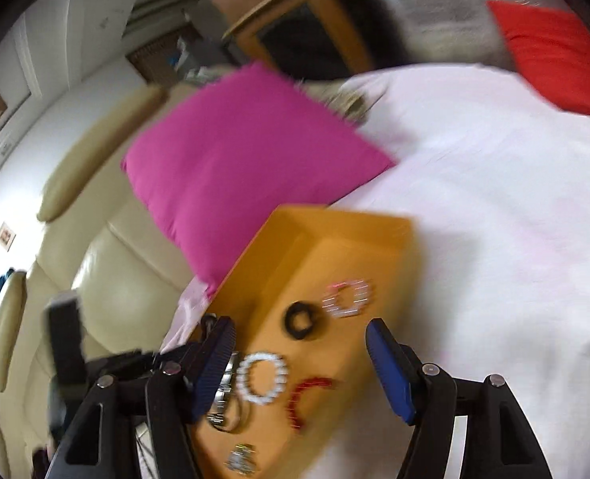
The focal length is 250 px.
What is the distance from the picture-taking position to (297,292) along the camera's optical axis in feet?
0.947

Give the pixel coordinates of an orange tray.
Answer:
[278,262]

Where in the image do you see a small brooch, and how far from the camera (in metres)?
(241, 459), 0.171 metres

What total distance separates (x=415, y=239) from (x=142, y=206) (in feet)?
1.560

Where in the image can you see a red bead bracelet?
[308,393]

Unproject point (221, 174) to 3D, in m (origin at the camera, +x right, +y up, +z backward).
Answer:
(-0.103, 0.093, -0.325)

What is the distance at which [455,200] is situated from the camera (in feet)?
0.812

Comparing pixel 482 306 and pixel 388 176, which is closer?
pixel 482 306

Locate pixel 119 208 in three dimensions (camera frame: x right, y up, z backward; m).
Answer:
(-0.380, 0.073, -0.429)

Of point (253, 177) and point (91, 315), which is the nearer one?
point (253, 177)

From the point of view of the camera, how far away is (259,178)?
0.330m

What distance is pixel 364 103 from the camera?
0.412 m

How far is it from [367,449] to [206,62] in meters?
4.738

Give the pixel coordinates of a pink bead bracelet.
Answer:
[347, 298]

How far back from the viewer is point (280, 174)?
1.097 ft

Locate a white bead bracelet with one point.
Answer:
(263, 378)

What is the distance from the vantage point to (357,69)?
0.625 m

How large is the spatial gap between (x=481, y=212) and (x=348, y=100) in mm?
318

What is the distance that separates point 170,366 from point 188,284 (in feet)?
1.263

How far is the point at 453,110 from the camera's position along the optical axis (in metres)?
0.334

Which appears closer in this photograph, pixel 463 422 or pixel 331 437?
pixel 463 422

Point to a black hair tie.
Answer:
(300, 321)

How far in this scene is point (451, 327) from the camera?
0.553 feet
